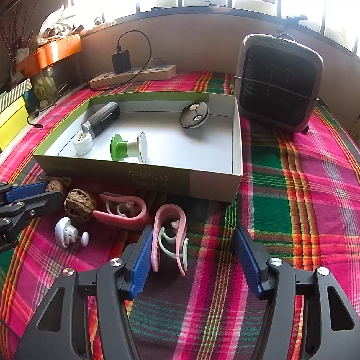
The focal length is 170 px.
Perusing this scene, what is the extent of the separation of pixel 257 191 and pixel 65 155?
0.24m

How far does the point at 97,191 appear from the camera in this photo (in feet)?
0.51

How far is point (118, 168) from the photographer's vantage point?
13.4 cm

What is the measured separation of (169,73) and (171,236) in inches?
15.56

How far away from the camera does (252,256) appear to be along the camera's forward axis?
0.243ft

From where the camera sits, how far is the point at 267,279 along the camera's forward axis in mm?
60

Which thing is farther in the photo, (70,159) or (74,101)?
(74,101)

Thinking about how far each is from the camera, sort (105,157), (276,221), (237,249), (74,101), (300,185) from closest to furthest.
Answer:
(237,249) → (276,221) → (300,185) → (105,157) → (74,101)

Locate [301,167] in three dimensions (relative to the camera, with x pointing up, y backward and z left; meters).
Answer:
(0.016, -0.161, -0.140)

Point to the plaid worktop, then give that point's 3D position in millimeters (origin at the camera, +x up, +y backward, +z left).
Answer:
(306, 221), at (-37, -119, -113)

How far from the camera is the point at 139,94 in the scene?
0.23 m

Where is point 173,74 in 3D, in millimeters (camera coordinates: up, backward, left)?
(279, -392, 22)

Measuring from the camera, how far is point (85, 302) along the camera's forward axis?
58 mm

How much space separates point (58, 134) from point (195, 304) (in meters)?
0.26

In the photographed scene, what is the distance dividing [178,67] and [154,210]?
1.575 feet

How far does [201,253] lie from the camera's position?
4.47 inches

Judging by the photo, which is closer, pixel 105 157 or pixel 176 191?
pixel 176 191

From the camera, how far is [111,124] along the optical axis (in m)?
0.23
